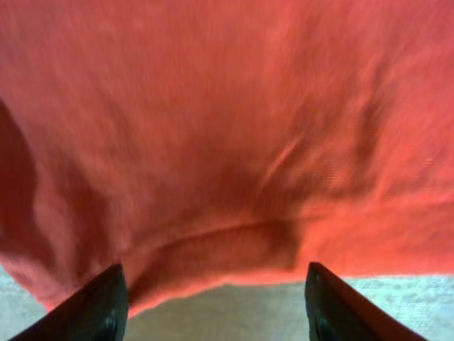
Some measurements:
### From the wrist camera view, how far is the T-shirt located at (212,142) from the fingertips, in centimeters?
Estimated at 4.3 centimeters.

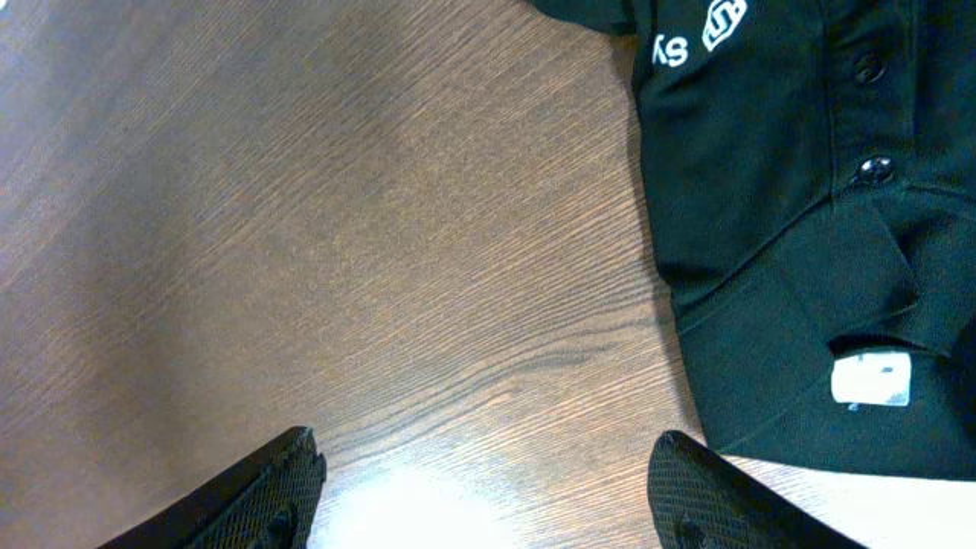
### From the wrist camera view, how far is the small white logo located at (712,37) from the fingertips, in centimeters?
Estimated at 20.6 centimeters.

